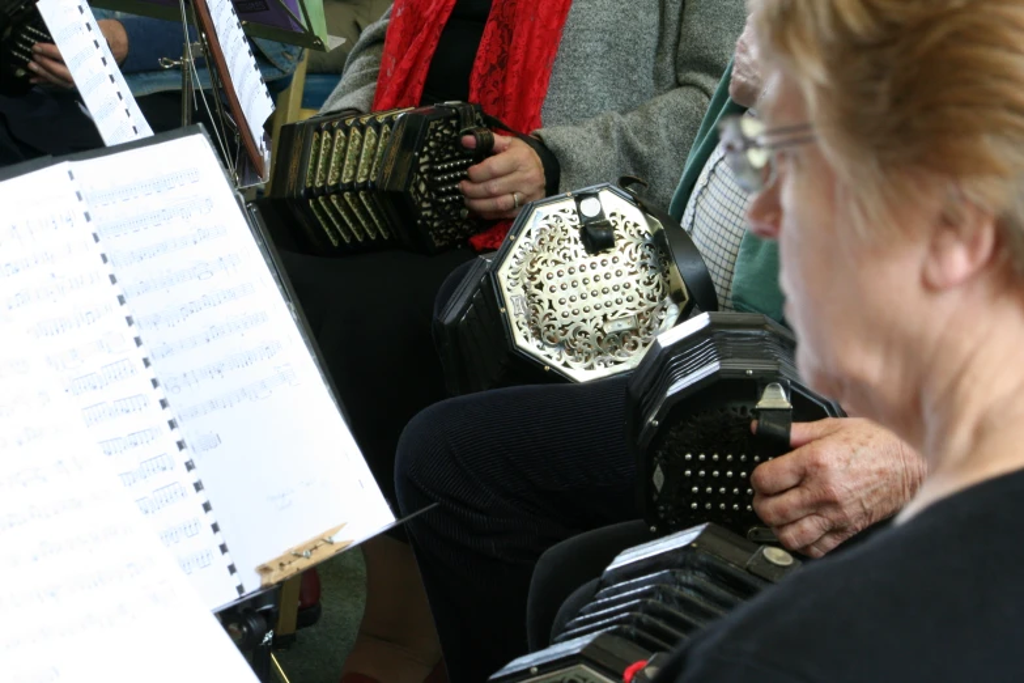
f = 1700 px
Question: What does the sheet music @ (229, 355) measure lengthwise (m)? Digits only.
Answer: 0.31

Question: Which has the lower depth value, the eyeglasses or the black trousers @ (508, 504)?
Answer: eyeglasses

